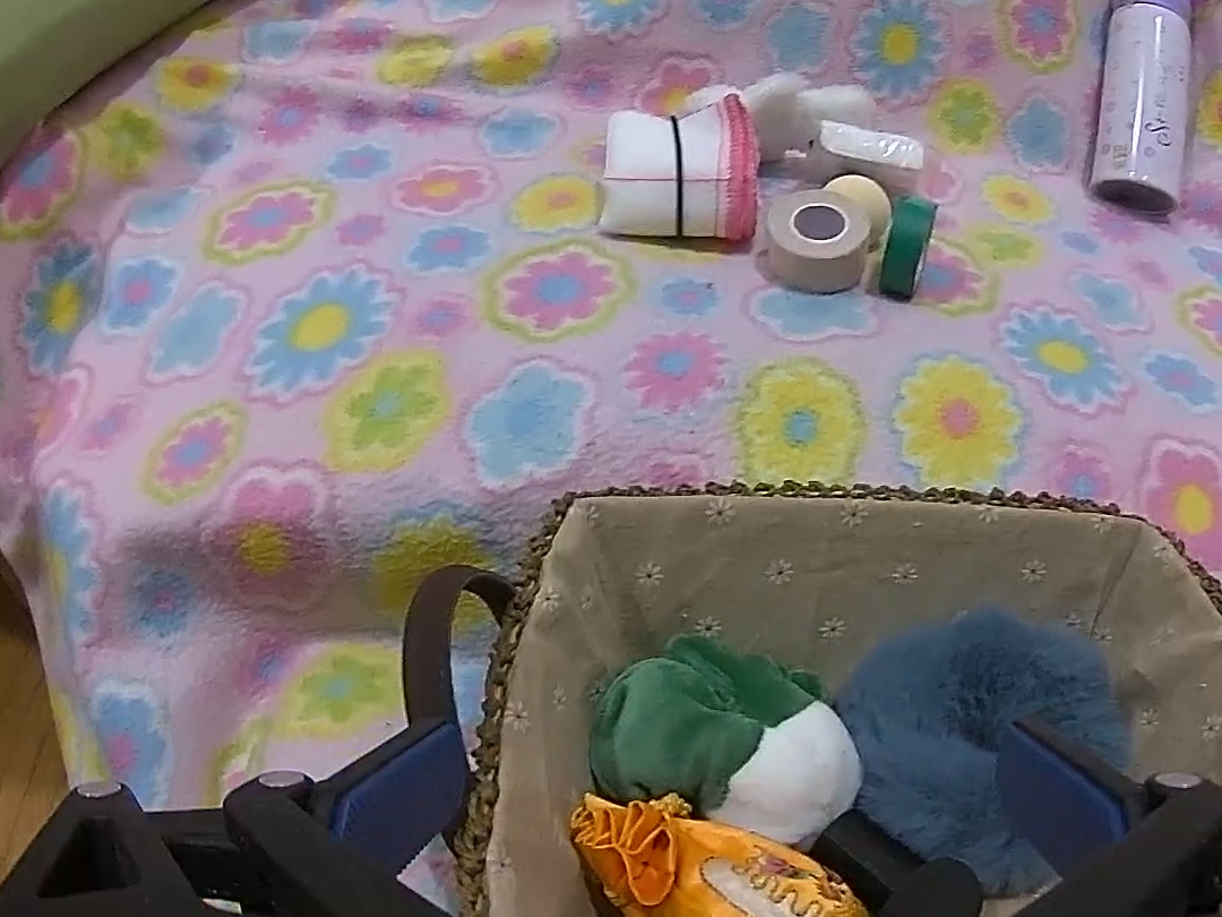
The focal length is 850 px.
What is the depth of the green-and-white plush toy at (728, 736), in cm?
27.3
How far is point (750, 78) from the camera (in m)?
0.506
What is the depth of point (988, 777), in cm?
26.0
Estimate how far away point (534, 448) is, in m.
0.299
